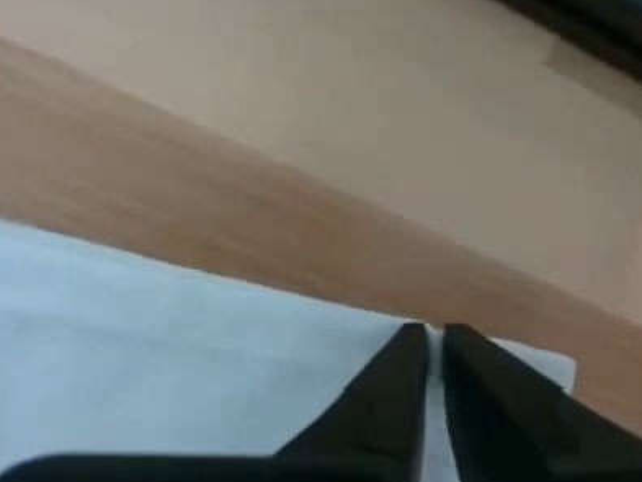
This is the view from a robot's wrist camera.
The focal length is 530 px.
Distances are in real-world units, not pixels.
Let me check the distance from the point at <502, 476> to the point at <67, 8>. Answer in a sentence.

The straight-line distance between the point at <502, 476> and the point at <67, 8> is 10.3 cm.

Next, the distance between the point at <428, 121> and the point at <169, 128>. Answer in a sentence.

From the point at <428, 121> to the point at <169, 128> it is 4.9 cm.

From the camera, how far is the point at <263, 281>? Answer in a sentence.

The point at <263, 281> lies at roughly 10.2 cm from the camera.

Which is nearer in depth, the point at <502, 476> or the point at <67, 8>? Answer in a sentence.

Of the point at <67, 8> and the point at <502, 476>, the one nearer the lens is the point at <502, 476>.

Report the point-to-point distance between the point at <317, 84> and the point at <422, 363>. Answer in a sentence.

A straight line from the point at <317, 84> to the point at <422, 363> would be 5.6 cm long.

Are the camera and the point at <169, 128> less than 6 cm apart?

nope

